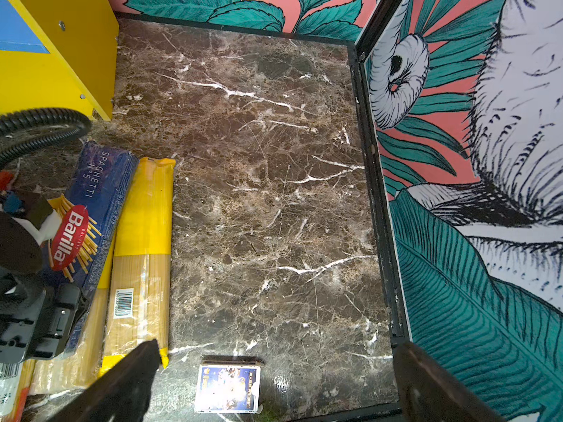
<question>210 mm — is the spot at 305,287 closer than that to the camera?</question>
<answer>No</answer>
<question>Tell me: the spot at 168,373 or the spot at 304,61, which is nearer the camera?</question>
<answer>It looks like the spot at 168,373 is nearer.</answer>
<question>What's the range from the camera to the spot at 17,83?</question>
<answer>Roughly 397 mm.</answer>
